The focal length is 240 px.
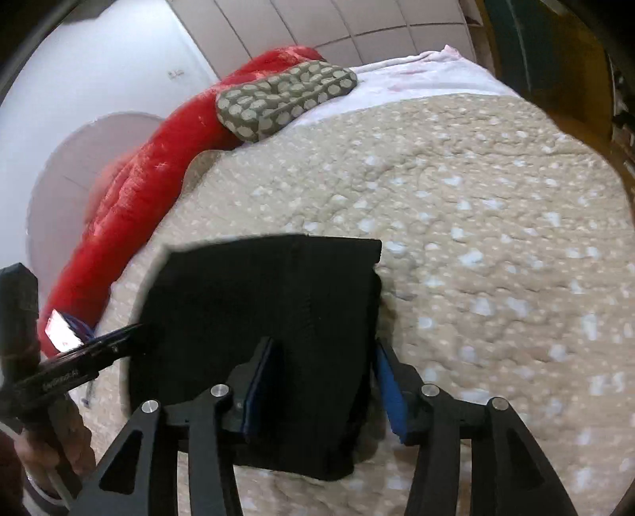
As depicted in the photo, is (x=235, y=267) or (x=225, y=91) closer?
(x=235, y=267)

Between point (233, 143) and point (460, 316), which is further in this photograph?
point (233, 143)

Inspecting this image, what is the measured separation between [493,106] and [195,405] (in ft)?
1.613

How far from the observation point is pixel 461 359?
0.384 feet

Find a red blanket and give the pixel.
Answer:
(131,183)

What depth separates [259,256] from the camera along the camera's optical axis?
0.474 ft

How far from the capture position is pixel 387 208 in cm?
21.3

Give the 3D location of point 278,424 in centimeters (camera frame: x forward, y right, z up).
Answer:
(10.1, -1.9, -6.7)

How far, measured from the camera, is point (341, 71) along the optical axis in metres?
0.540

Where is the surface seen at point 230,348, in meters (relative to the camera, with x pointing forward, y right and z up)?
(0.134, -0.052, -0.039)

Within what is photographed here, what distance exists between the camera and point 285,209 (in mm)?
272

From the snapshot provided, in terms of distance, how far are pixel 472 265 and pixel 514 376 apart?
8.1 cm

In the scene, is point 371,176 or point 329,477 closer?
point 329,477

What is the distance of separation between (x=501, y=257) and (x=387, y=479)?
0.519 feet

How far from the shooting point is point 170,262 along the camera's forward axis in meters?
0.188

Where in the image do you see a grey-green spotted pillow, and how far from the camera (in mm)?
(282,99), 498 mm

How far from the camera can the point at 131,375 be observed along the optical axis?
0.502 ft

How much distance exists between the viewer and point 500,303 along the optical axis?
0.122 metres

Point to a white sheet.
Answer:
(417, 76)

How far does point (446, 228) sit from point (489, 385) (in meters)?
0.122
